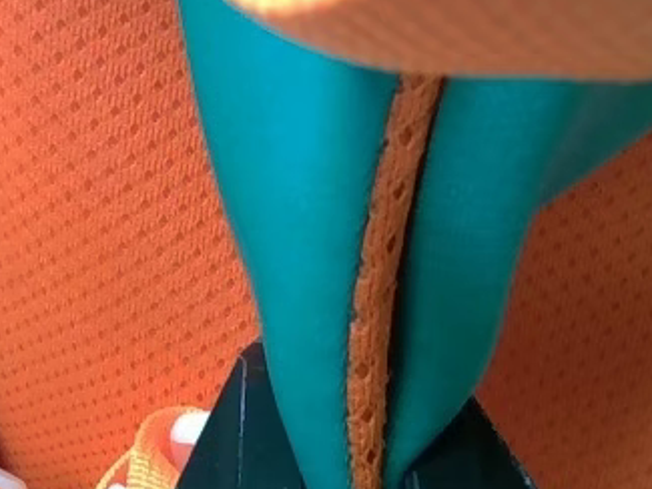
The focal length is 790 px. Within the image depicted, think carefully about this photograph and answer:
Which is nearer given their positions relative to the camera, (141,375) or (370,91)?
(370,91)

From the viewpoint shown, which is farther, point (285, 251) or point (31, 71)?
point (31, 71)

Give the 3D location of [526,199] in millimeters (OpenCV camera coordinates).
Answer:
(17, -4, 71)

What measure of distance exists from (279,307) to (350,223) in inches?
0.51

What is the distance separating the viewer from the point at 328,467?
80 mm

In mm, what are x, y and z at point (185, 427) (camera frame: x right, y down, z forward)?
(-24, 31, 130)

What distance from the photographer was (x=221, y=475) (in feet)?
0.275

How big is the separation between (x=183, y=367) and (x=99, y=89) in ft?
0.156

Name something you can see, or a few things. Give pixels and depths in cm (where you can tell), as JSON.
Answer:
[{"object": "teal padded strap", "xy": [323, 229], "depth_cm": 7.0}, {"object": "orange mesh back panel", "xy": [75, 131]}]

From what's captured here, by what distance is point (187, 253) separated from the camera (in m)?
0.126

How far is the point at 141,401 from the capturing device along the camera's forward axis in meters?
0.136

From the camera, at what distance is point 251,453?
0.086 metres

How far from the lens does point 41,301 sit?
137 mm

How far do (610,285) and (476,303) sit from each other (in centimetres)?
4.6

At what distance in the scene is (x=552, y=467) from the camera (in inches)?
4.90

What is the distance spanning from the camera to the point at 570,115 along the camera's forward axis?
64mm

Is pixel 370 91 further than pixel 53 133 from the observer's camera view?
No

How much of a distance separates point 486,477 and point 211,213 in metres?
0.060
